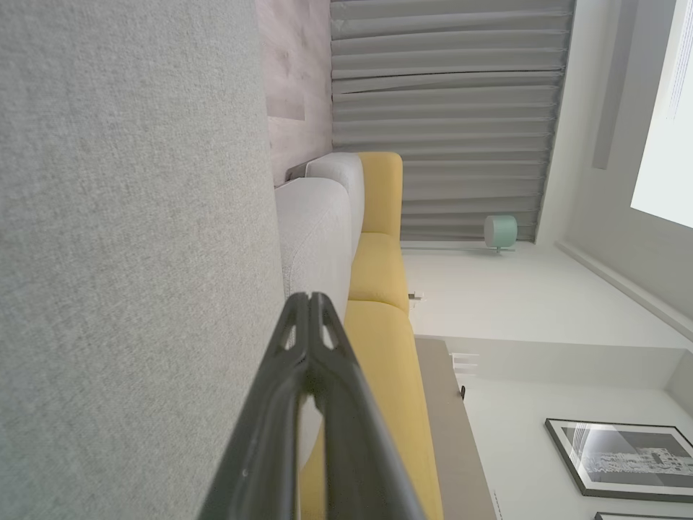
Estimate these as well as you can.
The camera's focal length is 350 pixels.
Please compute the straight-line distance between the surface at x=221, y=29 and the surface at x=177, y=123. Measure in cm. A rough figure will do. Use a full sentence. From the surface at x=221, y=29 to the surface at x=177, y=123 it is 10 centimeters.
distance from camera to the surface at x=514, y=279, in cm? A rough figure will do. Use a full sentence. The range from the camera to the surface at x=514, y=279 is 283 centimeters.
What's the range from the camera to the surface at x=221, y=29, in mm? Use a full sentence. The range from the camera to the surface at x=221, y=29 is 241 millimeters.
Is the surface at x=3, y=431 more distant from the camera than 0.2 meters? no
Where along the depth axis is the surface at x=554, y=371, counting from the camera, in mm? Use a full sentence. The surface at x=554, y=371 appears at a camera distance of 2046 millimeters.
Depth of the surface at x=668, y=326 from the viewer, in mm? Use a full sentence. The estimated depth of the surface at x=668, y=326 from the camera is 2172 millimeters.
